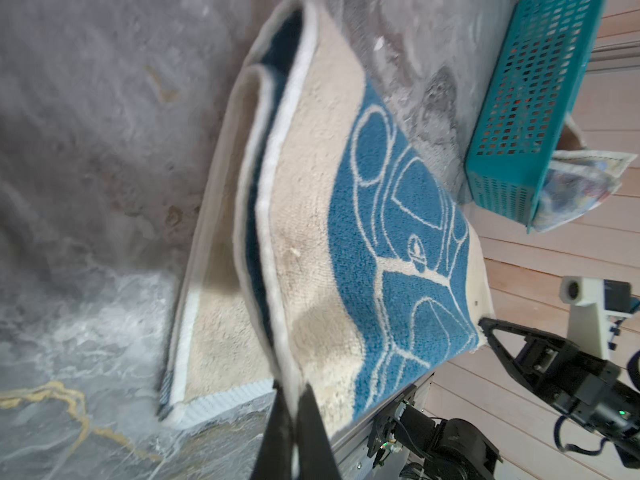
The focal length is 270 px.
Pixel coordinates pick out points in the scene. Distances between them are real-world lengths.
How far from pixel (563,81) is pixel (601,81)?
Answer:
16.6 inches.
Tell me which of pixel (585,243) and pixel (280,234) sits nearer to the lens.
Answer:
Pixel (280,234).
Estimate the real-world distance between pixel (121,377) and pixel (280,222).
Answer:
3.8 inches.
